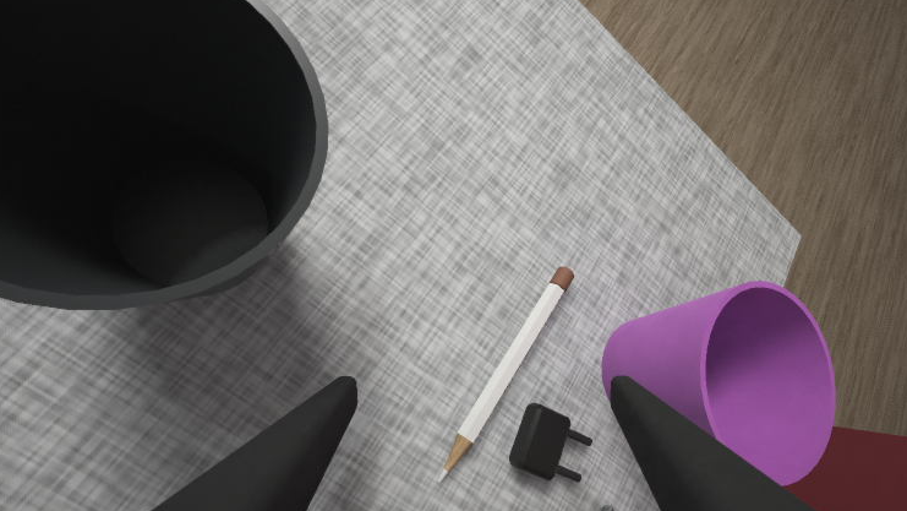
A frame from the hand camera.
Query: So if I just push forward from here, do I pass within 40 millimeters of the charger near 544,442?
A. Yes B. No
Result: B
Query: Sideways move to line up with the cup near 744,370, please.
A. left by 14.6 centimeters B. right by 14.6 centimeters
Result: B
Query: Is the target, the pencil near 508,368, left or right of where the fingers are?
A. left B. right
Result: B
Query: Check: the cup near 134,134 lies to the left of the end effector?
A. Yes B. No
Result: A
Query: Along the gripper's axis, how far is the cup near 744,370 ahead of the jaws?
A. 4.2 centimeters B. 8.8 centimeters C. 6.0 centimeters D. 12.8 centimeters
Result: B
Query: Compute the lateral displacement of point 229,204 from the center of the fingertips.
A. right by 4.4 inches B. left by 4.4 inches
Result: B
